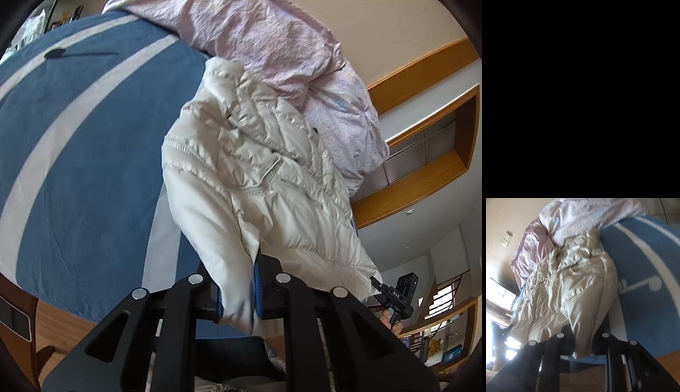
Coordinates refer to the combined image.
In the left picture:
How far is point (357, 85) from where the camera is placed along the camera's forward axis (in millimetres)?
470

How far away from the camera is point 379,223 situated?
4.888 feet

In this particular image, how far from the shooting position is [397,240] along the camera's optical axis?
182.4cm

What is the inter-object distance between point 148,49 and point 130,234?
31.0 centimetres

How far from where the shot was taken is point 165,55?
0.804 feet

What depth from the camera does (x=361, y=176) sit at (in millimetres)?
757

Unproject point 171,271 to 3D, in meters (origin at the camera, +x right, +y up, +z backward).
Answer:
(-0.056, -0.061, -0.135)

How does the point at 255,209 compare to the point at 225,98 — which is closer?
the point at 255,209

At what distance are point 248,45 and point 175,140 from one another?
0.39 m

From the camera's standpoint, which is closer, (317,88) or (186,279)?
(186,279)

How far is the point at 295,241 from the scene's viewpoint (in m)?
0.20

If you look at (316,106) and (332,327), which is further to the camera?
(316,106)

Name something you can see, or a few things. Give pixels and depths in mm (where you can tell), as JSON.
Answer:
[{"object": "blue-and-white bedspread", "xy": [75, 157]}, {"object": "cream puffer jacket", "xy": [271, 187], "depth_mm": 234}, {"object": "pink duvet", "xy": [301, 55], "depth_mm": 394}]

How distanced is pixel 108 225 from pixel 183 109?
15.0 centimetres

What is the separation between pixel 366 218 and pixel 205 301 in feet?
6.36

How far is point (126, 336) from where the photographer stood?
0.04m

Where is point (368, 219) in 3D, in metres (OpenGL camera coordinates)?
(1.258, -0.230, -1.511)

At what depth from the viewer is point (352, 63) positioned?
47.8cm
